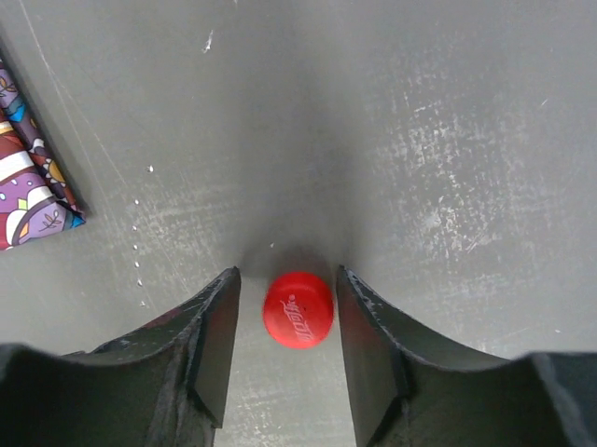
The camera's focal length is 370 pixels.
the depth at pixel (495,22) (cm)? 11.6
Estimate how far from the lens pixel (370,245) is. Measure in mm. 146
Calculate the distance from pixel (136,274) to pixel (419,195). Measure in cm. 12.4
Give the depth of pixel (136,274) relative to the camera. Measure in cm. 16.1
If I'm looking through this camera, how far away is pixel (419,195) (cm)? 13.7
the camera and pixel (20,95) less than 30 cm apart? yes
